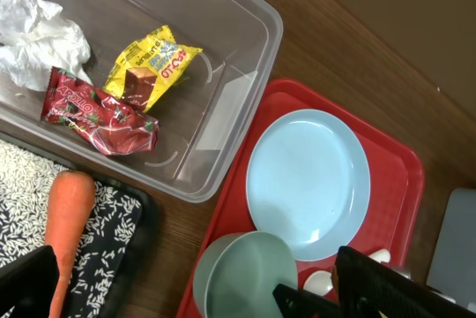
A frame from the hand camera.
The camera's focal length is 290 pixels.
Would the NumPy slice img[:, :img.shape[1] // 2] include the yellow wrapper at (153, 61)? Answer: yes
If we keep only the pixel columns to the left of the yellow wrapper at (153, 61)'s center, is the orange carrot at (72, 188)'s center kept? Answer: yes
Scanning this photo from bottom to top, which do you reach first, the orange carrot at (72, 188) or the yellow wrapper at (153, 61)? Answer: the orange carrot
